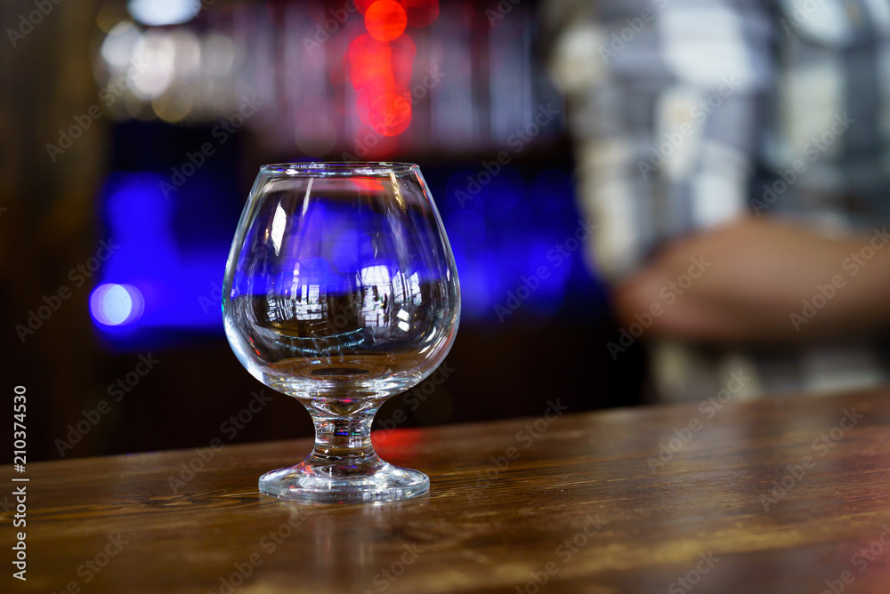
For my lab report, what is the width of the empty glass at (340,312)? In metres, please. 0.083 metres
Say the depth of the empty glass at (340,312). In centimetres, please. 51.2 centimetres
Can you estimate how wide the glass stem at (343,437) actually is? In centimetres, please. 2.1 centimetres
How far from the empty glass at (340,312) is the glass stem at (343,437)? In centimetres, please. 6.1 centimetres
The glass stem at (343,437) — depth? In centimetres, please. 55.2 centimetres
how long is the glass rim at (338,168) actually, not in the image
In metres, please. 0.057 metres
